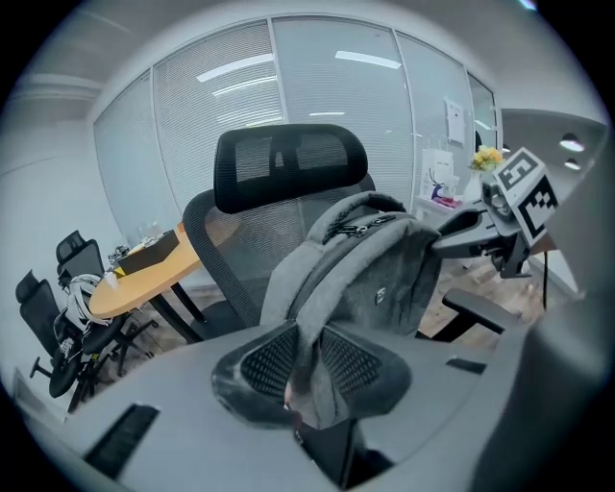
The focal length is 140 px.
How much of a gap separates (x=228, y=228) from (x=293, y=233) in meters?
0.147

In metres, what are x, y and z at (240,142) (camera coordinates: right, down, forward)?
(-0.127, -0.199, 0.228)

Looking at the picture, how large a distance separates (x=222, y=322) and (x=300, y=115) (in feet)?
5.583

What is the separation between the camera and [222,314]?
1.083 meters

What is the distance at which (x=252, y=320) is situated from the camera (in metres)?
0.298

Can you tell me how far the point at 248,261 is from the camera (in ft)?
1.010

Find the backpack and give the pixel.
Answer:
[375,274]

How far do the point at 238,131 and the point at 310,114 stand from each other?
37.49 inches

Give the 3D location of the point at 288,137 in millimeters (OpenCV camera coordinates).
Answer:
(-42, -246, 281)

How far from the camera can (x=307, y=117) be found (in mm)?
839

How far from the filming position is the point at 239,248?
29.9cm

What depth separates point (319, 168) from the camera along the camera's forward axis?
0.317 metres

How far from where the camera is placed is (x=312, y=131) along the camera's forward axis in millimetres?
294

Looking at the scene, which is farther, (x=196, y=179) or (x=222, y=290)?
(x=196, y=179)

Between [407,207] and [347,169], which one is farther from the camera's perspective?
[407,207]

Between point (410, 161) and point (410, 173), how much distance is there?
4.12 inches

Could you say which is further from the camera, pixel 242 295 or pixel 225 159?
pixel 242 295

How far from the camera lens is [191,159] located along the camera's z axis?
87.6 centimetres
